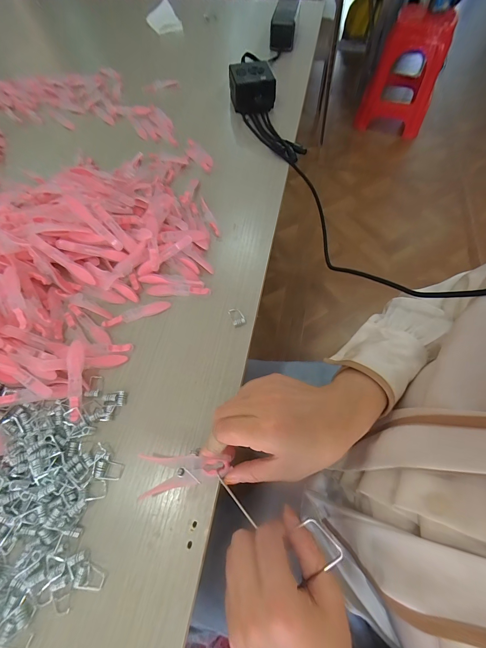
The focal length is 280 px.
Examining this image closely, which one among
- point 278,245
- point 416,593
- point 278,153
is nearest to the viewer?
point 416,593

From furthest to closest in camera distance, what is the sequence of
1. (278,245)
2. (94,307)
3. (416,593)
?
(278,245), (94,307), (416,593)

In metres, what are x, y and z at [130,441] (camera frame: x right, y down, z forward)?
(-0.109, 0.114, 0.270)

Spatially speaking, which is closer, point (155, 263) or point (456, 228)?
point (155, 263)

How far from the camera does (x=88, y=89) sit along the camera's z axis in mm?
585

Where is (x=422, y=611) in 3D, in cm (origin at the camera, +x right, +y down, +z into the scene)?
(10.6, 16.9, 16.4)

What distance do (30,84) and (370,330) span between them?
804 mm

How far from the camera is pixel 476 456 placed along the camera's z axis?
0.167 metres

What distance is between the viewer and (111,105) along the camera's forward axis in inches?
21.23

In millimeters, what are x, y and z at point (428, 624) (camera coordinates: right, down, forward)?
(106, 172, 160)

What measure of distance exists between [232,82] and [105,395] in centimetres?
58.7

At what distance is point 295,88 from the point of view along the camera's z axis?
0.701 metres

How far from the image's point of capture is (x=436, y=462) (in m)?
0.184

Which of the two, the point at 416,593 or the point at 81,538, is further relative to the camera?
the point at 81,538

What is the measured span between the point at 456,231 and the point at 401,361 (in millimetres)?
1433

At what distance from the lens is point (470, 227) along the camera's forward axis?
132.0cm

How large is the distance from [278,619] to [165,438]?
0.156 meters

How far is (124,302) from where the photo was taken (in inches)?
13.42

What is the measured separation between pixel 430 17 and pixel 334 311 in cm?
154.4

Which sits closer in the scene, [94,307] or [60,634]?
[60,634]

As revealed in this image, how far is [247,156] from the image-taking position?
50.5cm

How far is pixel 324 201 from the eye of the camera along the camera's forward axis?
1.470 metres

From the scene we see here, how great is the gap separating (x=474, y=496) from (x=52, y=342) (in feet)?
1.253
